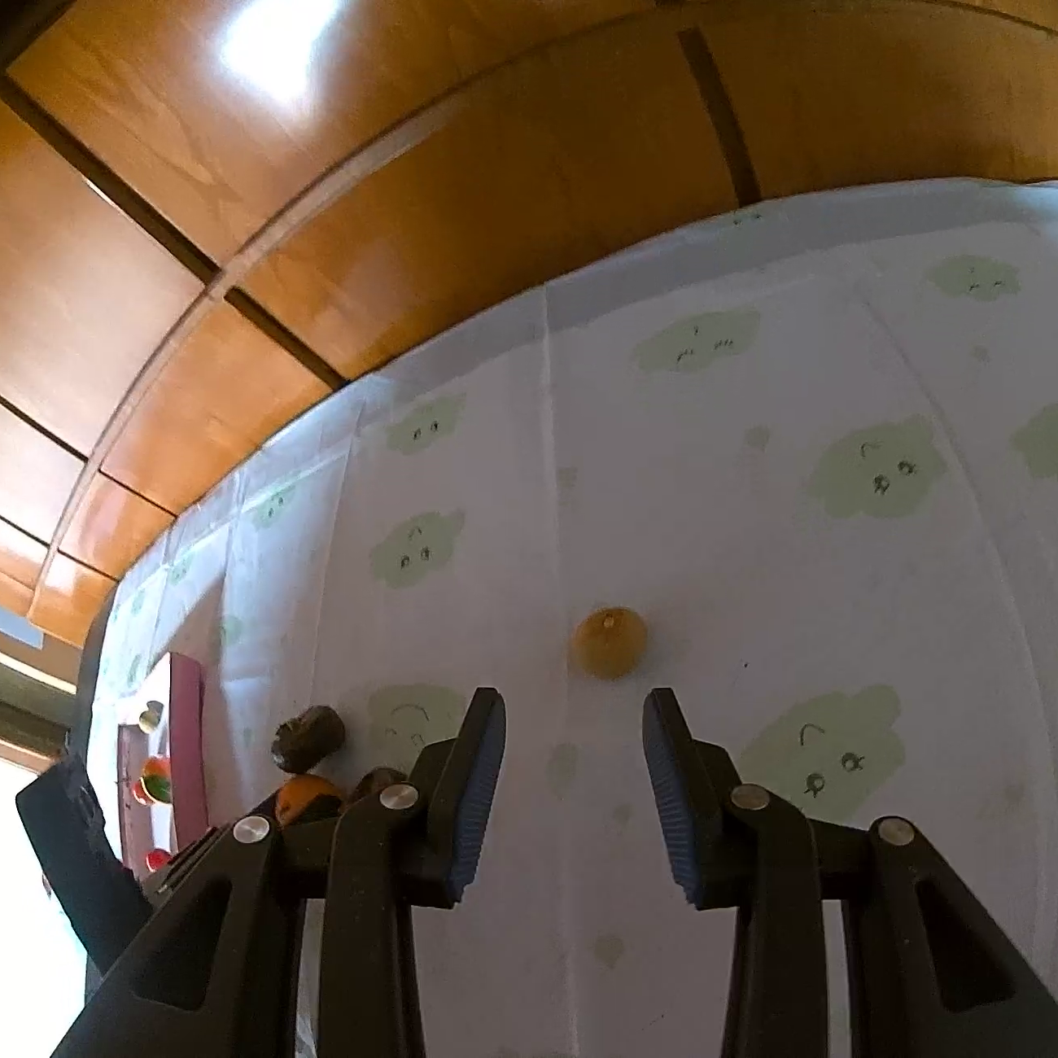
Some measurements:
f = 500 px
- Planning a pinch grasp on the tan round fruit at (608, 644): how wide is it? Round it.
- About 3cm
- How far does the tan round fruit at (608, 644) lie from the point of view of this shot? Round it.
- About 18cm
